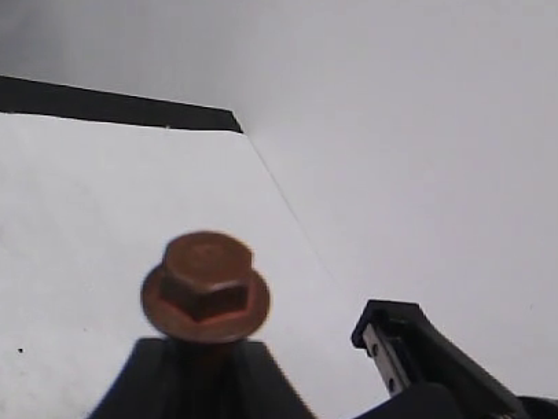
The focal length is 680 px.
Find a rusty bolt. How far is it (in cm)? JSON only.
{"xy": [206, 297], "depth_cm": 9.7}
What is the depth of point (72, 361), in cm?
50.8
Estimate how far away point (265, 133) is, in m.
0.885
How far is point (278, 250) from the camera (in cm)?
79.2
